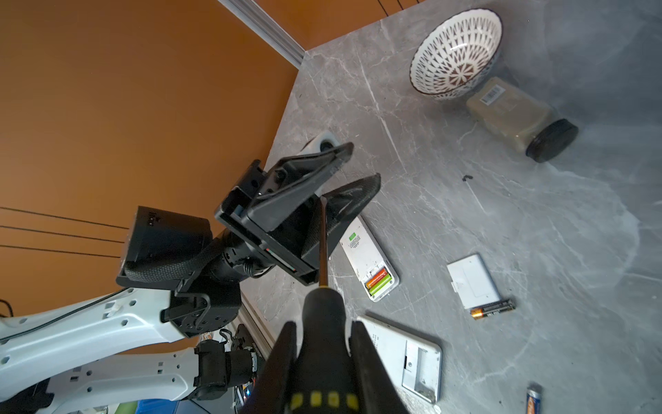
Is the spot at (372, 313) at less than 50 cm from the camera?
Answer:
yes
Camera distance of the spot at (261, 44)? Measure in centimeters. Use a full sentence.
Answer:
In this image, the depth of the spot at (261, 44) is roughly 69.3 cm.
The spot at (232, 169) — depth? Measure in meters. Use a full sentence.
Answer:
The spot at (232, 169) lies at roughly 0.719 m from the camera.
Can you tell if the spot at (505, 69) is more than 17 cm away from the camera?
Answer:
yes
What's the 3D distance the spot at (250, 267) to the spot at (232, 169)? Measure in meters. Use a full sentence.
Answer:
The spot at (250, 267) and the spot at (232, 169) sit about 0.578 m from each other.
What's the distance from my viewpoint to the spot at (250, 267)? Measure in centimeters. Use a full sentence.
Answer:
The distance between the lens and the spot at (250, 267) is 20.5 cm.
